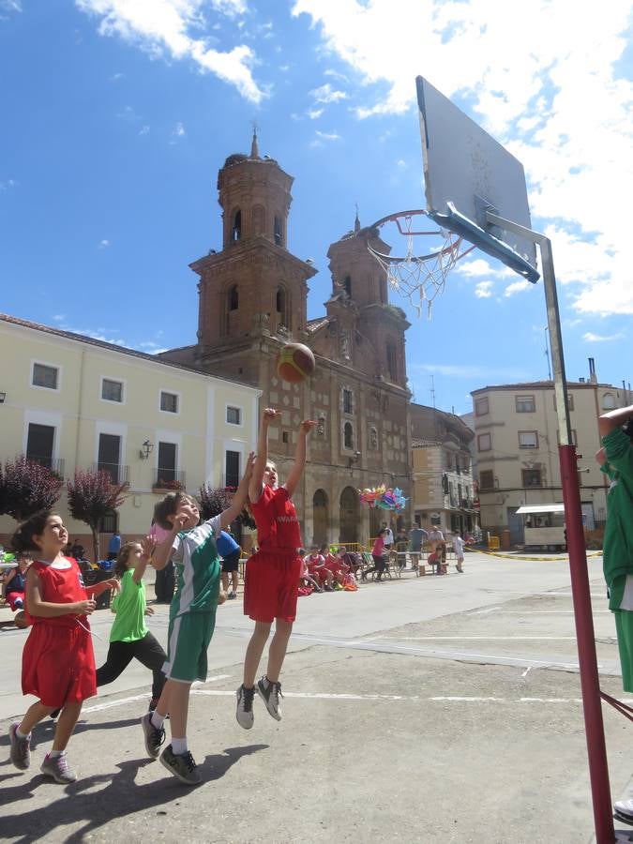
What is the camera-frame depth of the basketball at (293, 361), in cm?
492.6
